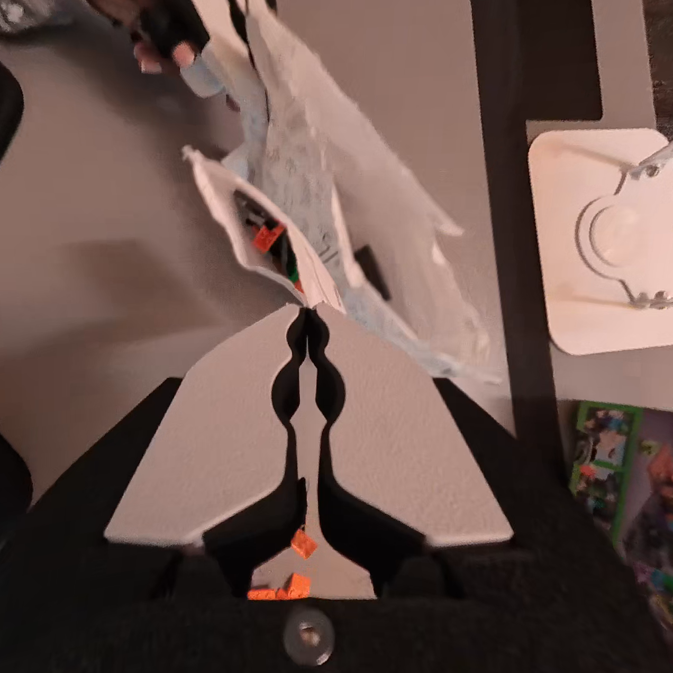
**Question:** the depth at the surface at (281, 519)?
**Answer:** about 7.1 cm

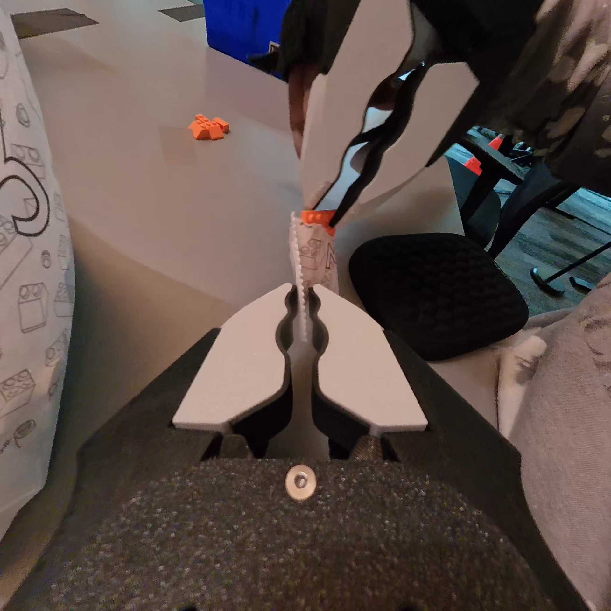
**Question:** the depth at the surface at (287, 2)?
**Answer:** about 39.6 cm

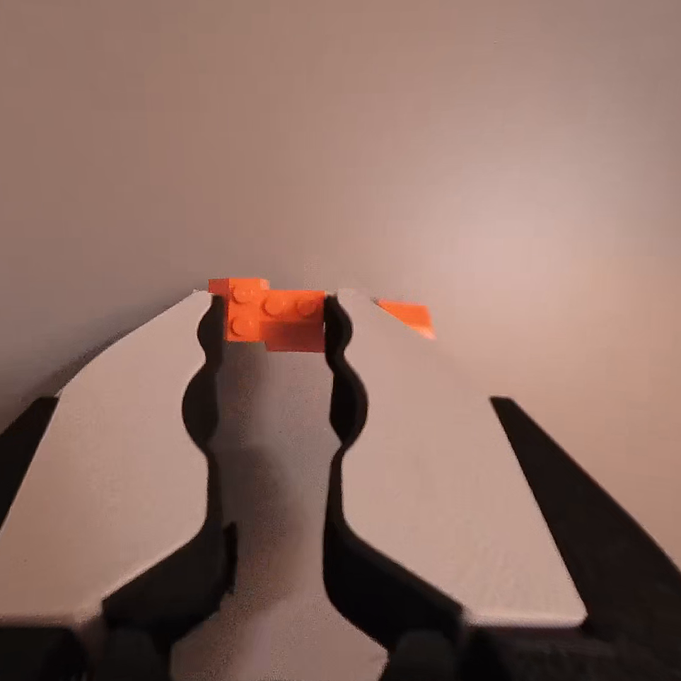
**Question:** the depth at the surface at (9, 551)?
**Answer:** about 6.5 cm

